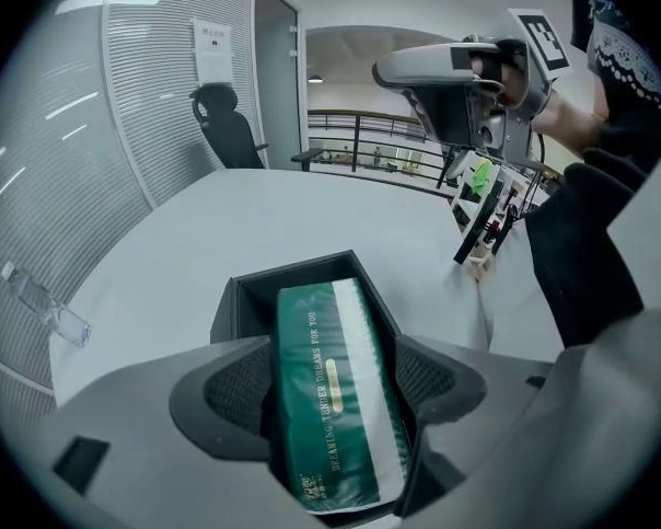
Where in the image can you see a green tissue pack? (324, 331)
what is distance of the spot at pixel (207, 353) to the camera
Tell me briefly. Approximately 0.055 m.
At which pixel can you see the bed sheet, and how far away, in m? I don't see any bed sheet in this image.
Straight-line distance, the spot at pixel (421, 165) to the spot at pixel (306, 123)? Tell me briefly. Close to 1.816 m.
